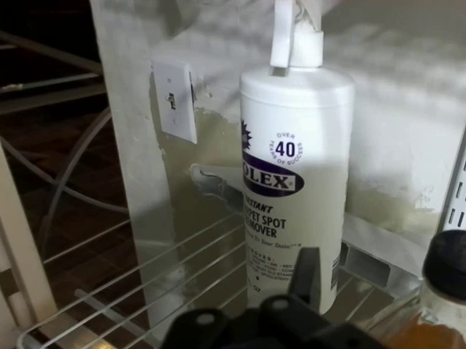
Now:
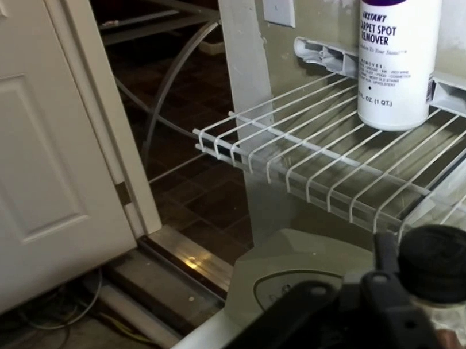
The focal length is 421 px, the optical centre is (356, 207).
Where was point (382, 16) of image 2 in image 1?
[268, 207]
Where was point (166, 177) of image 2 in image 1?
[71, 254]
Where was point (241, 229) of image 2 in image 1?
hidden
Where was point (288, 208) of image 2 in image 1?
hidden
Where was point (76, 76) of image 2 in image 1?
out of view
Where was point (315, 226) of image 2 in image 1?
out of view
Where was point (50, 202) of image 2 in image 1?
out of view
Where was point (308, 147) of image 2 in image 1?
out of view
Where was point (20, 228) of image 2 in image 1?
out of view
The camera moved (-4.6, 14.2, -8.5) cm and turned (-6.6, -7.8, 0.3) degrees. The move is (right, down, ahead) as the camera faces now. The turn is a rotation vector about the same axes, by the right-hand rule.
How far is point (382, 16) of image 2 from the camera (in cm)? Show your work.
Same point in image 1: (268, 207)
Lens distortion: small
With the camera's turn undone = (268, 207) rotated by (6.6, 7.8, -0.3) degrees = (326, 159)
Parallax in y = 159 - 16 = 143 px
Pixels from centre = 159 - 207 = -48 px
Depth = (focal length * move down - pixels from centre * move ahead) / parallax = (421 * 14.2 - (-48) * (-8.5)) / 143 = (5978.2 - 408) / 143 = 5570.2 / 143 = 39.0 cm
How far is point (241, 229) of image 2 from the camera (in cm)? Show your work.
Same point in image 1: hidden, so can't triangulate
Estimated depth: about 198.4 cm
